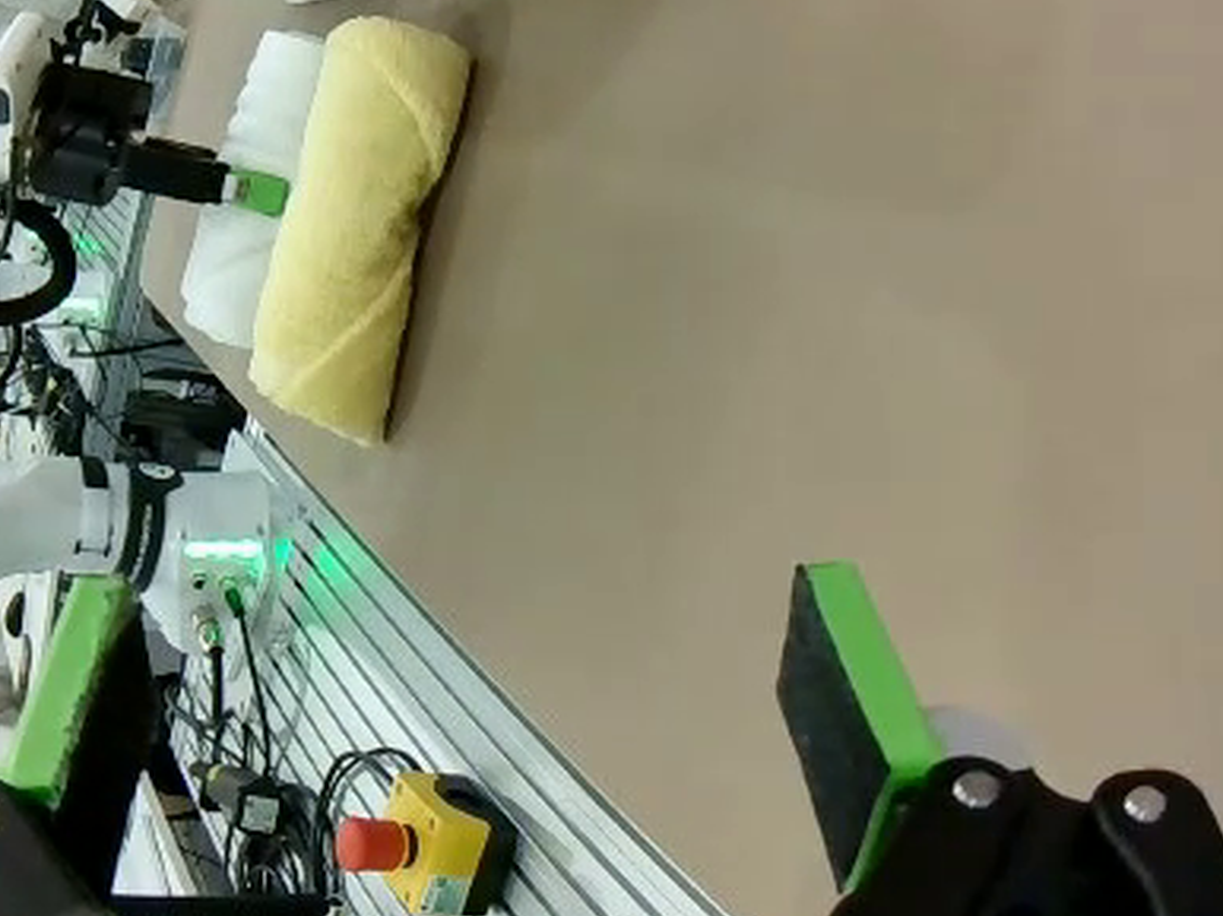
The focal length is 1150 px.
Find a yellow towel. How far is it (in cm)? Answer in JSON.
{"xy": [391, 90], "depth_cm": 58.0}
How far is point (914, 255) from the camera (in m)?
0.339
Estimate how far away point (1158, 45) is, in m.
0.273
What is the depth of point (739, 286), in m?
0.406
